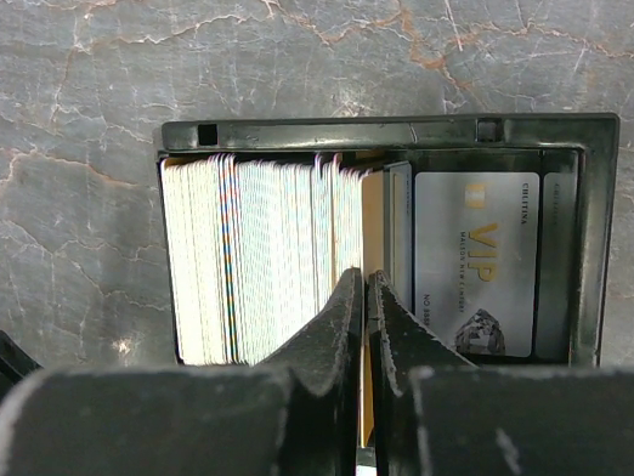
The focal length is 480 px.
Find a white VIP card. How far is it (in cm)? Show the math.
Position in the image: (476, 217)
Edge pixels: (473, 353), (477, 173)
Span in the image = √((477 − 473)² + (353 − 173)²) = 180 px
Real span ≈ 8.1 cm
Distance from the camera = focal length × real span / span in the image = 480 × 8.1 / 180 = 21.6 cm
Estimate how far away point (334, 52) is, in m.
0.219
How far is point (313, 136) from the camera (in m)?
0.167
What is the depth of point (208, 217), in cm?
18.4
